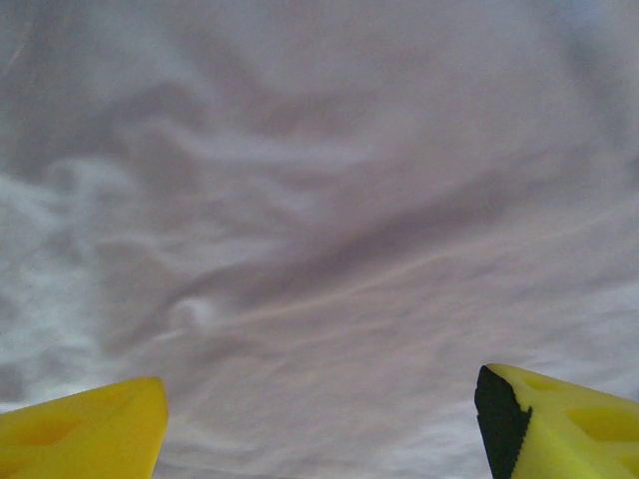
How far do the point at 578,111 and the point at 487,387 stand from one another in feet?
0.358

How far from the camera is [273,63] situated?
11.9 centimetres

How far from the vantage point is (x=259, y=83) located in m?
0.120

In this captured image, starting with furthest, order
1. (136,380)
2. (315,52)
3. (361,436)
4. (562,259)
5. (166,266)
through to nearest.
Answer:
(361,436) > (562,259) > (166,266) > (315,52) > (136,380)

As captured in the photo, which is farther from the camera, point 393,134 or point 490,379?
point 393,134

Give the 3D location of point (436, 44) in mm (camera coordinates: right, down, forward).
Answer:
(38, -62, 123)

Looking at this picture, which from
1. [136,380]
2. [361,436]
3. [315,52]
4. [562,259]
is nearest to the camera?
[136,380]

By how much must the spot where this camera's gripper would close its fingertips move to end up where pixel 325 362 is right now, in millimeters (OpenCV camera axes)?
(4, 18, 75)

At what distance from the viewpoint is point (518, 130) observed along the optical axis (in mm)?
138

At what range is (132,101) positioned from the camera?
11.7 centimetres

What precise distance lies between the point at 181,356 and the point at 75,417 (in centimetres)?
8.8

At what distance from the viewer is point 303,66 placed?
12.0cm

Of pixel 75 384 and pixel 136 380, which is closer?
pixel 136 380

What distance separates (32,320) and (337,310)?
114mm

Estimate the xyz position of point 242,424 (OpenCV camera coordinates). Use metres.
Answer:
(-0.033, 0.083, 0.176)

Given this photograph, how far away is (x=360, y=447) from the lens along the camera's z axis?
0.633 feet

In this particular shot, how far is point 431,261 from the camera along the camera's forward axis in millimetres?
155

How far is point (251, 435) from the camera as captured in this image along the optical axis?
7.08 inches

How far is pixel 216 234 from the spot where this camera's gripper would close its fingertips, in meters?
0.068

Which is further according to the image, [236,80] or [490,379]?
[236,80]

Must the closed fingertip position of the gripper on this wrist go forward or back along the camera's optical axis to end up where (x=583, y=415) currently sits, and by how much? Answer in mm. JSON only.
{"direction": "back", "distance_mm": 25}

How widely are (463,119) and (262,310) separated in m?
0.101

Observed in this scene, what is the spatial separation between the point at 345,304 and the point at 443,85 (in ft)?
0.287

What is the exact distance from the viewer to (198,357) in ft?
0.519

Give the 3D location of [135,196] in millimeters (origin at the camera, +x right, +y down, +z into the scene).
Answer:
(-59, -15, 129)

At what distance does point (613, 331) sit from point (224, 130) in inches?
7.75

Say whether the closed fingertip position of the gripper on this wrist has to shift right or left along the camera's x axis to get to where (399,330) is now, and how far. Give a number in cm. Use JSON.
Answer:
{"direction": "right", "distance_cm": 3.5}
